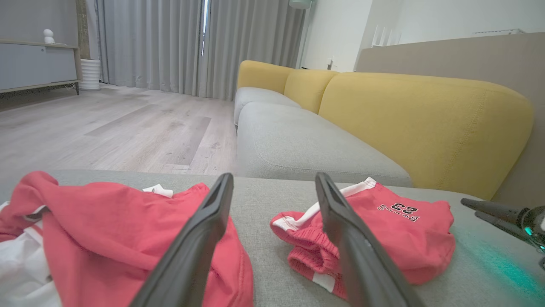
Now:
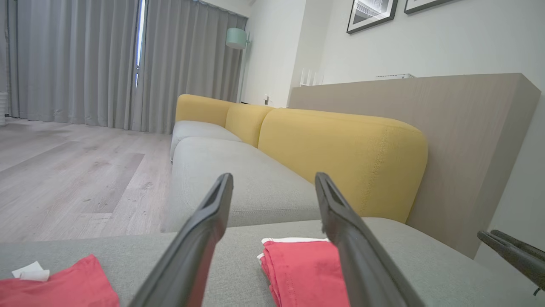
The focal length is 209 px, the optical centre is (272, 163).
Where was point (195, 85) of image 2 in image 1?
[256, 50]
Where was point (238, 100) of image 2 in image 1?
[298, 65]
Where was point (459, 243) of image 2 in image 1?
out of view
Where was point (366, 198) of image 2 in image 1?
[446, 172]
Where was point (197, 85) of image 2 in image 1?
[258, 50]
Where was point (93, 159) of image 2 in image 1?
[170, 120]
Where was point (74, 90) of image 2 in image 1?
[151, 58]
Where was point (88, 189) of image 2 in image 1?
[169, 144]
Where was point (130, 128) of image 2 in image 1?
[197, 94]
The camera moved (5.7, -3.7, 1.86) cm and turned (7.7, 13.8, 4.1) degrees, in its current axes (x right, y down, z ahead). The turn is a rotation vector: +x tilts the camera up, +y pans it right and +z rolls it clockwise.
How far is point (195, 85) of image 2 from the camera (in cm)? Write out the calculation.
In image 1: (256, 50)
Lens distortion: small
With the camera's turn undone = (256, 50) rotated by (-7.7, -13.8, -4.1) degrees = (199, 83)
Parallax in x = 199 − 195 = 4 px, too small to triangulate
Depth ≈ 323.6 cm
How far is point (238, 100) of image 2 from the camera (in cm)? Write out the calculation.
In image 1: (298, 65)
Lens distortion: small
With the camera's turn undone = (298, 65) rotated by (-7.7, -13.8, -4.1) degrees = (242, 98)
Parallax in x = 242 − 238 = 4 px, too small to triangulate
Depth ≈ 343.2 cm
